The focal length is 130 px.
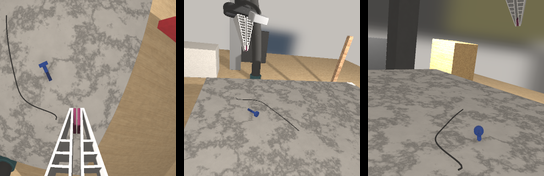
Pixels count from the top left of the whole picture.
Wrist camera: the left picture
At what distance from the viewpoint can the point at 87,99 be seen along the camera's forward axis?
0.458m

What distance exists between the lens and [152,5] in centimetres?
123.0

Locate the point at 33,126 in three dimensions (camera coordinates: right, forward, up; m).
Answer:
(-0.195, 0.440, -0.144)

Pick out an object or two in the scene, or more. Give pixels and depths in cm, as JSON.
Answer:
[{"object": "bolt", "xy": [45, 69], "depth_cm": 38.5}]

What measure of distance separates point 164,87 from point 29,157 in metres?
1.632

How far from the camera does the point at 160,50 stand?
1.376 m

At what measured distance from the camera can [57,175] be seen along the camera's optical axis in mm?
1503

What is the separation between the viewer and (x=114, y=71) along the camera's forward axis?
0.455 meters

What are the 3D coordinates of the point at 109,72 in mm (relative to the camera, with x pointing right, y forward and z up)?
(73, 451, 54)

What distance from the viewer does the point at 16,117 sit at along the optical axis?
41.9 cm

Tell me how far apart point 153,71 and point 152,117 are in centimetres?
59.7

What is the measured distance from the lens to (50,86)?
1.375ft

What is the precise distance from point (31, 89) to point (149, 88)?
1.394 meters

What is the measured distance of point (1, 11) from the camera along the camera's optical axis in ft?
1.052

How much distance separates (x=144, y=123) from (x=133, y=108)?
30.6cm
